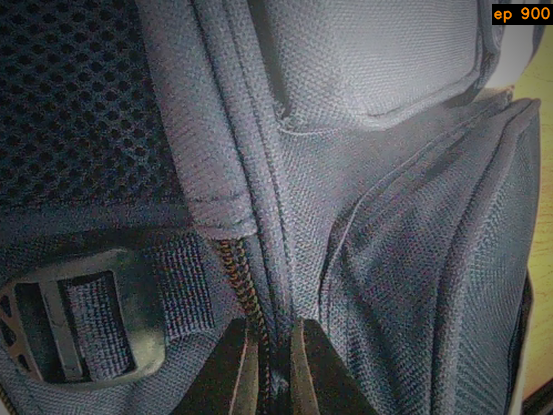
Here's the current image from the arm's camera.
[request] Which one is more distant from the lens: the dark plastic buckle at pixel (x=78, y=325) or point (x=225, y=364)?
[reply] dark plastic buckle at pixel (x=78, y=325)
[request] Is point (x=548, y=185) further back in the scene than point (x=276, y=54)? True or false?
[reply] True.
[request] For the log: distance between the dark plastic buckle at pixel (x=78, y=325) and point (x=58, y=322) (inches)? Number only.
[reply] 0.2
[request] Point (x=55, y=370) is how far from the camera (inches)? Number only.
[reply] 4.4
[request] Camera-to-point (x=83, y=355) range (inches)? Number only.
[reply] 4.3
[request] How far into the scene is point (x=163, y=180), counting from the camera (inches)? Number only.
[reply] 4.3
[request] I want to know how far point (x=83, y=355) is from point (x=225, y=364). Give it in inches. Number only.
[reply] 2.2
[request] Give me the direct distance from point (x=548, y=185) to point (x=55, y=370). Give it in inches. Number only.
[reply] 20.6
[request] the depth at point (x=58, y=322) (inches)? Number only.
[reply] 4.1
